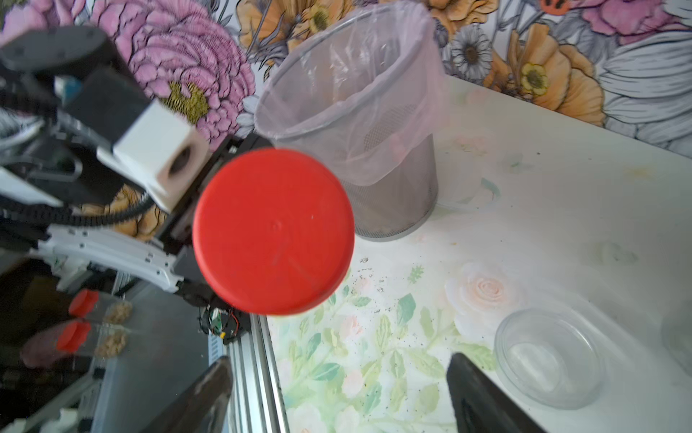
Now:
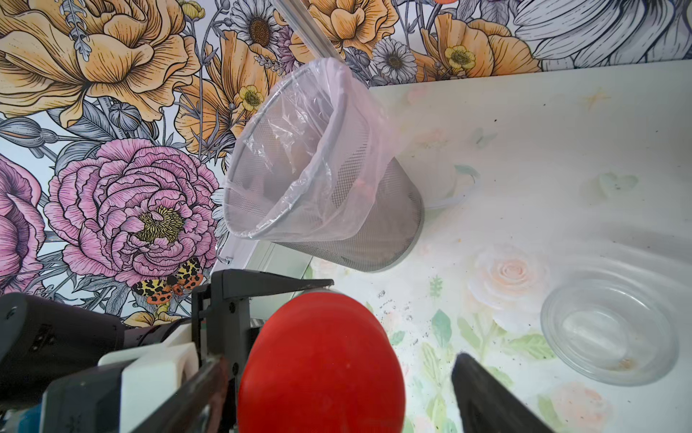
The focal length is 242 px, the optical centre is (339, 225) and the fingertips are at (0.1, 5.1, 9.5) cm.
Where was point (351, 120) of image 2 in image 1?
[415, 72]
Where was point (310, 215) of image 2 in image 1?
[339, 143]
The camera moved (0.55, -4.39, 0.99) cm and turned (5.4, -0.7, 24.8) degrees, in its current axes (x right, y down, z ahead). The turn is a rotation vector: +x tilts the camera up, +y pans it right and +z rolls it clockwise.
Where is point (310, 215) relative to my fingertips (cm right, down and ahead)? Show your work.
Match in image 1: (339, 143)
Lens distortion: small, but non-square pixels can throw off triangulation
Estimated depth ≈ 27.7 cm
Right of the camera = (x − centre x) × depth ÷ focal length = (310 − 339) × 27.7 ÷ 242 = -3.3 cm
Down from the camera = (y − centre y) × depth ÷ focal length = (215 − 225) × 27.7 ÷ 242 = -1.1 cm
From the fingertips = (right, down, depth) − fingertips = (-3.3, -1.1, 27.7) − (0.1, 5.1, 9.5) = (-3.4, -6.2, 18.2) cm
Would closing now pinch that exact spot? no
